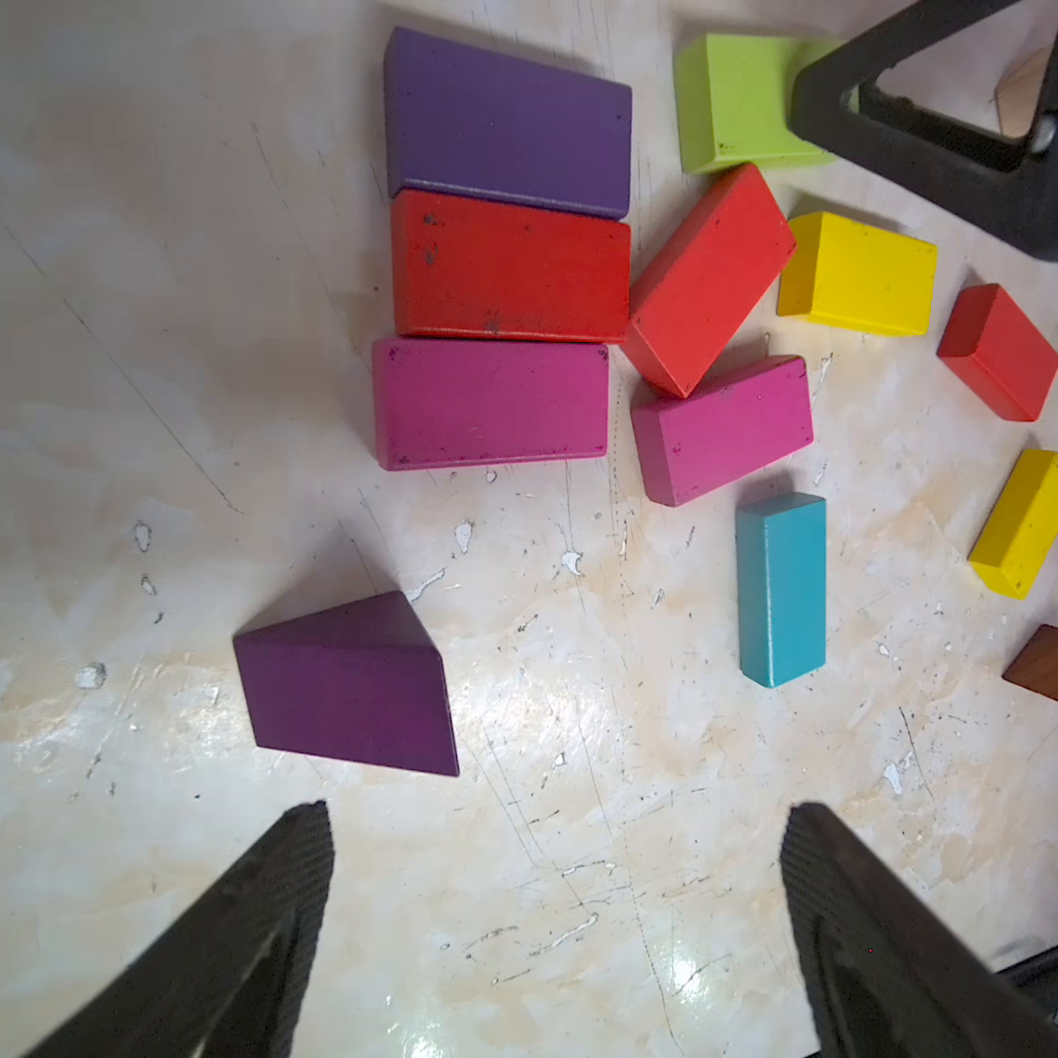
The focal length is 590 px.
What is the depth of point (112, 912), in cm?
14.2
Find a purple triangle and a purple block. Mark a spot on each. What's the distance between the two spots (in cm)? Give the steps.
Purple triangle: at (346, 687), depth ≈ 13.3 cm
Purple block: at (508, 118), depth ≈ 14.0 cm
Gap in the image plane ≈ 12.9 cm
Depth gap = 14.0 - 13.3 = 0.7 cm
Distance = √(gap in the image plane² + depth gap²) = √(12.9² + 0.7²) = 12.9 cm
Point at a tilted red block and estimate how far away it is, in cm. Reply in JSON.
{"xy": [708, 273], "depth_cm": 17.0}
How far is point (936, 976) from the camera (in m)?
0.062
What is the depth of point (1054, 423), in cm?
29.5
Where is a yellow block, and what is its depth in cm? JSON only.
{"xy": [856, 273], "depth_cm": 19.6}
